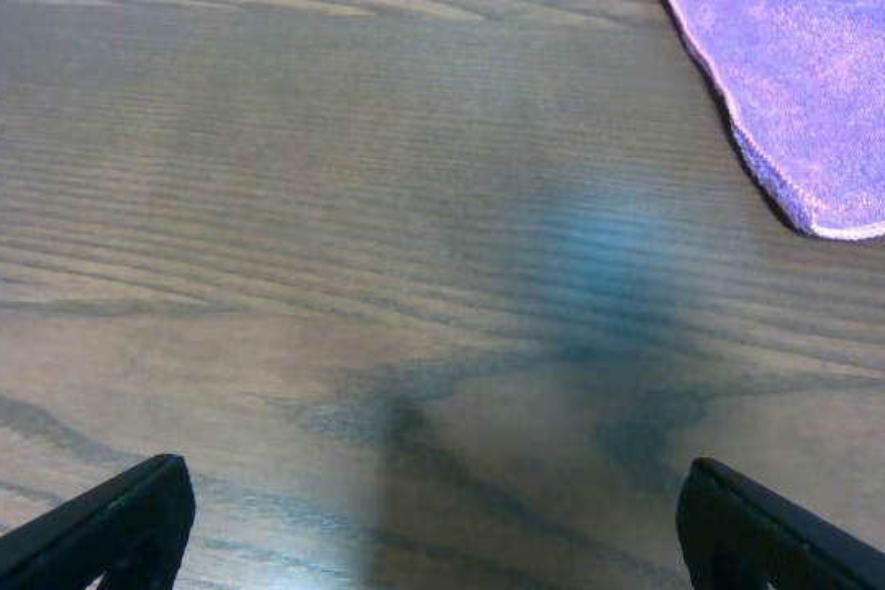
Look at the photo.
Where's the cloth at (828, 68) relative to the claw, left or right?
Right
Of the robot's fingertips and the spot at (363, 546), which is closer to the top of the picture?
The robot's fingertips
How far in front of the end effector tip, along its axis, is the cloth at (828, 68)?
20.1 cm
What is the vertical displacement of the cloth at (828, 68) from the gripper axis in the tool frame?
6.0 cm up
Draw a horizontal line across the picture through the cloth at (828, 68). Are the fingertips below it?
Yes
